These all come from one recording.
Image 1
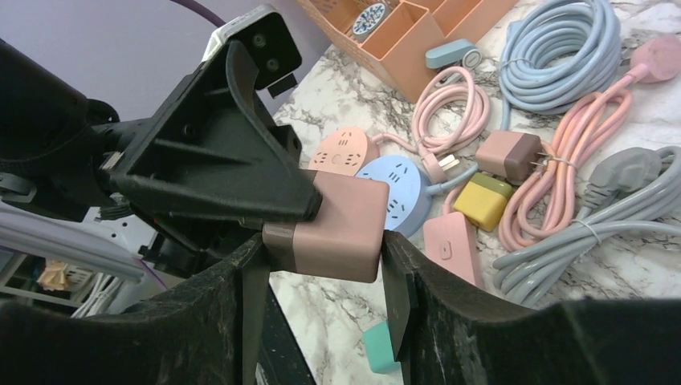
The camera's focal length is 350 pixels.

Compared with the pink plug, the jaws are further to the left in the image.
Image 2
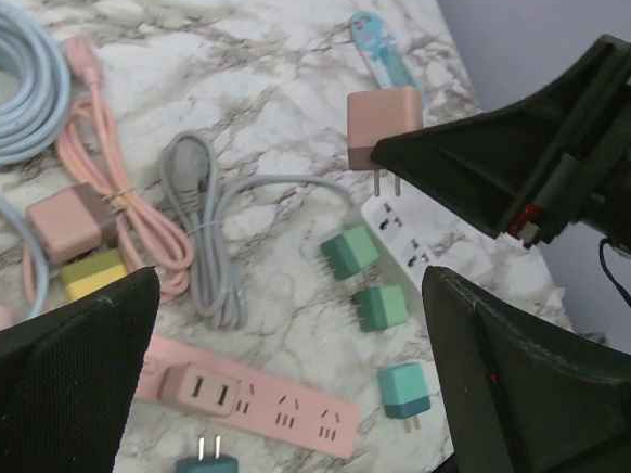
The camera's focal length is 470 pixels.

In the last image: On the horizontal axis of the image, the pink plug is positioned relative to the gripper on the left.
